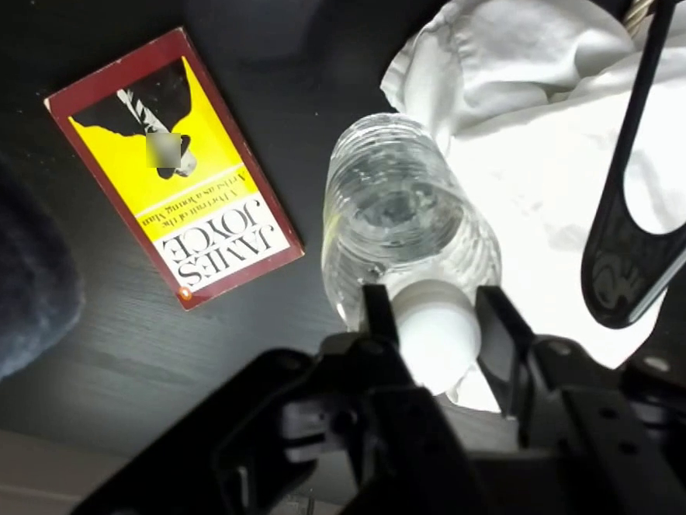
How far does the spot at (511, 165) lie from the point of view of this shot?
363 millimetres.
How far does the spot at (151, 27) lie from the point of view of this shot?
365 millimetres.
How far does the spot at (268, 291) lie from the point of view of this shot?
456 millimetres.
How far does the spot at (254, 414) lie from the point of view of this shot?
100 millimetres.
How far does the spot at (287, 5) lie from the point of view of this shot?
365 millimetres.
